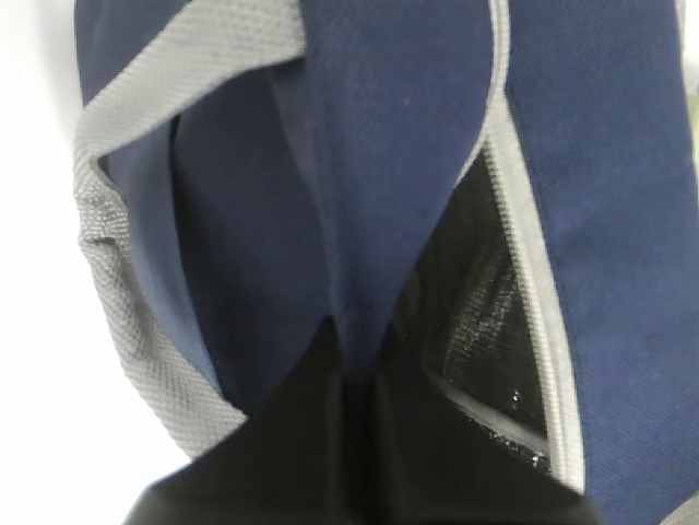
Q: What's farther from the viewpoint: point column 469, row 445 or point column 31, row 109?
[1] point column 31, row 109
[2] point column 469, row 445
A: [1]
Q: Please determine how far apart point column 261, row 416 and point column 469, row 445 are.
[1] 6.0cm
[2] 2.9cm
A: [2]
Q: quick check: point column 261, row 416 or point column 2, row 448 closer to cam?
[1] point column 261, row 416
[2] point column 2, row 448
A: [1]
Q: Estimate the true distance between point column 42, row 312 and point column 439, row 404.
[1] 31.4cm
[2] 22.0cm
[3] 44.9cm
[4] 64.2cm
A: [2]
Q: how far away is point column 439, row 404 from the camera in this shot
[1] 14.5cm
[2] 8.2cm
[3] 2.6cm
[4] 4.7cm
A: [2]
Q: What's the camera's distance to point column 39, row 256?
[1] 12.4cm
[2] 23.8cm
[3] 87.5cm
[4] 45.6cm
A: [2]
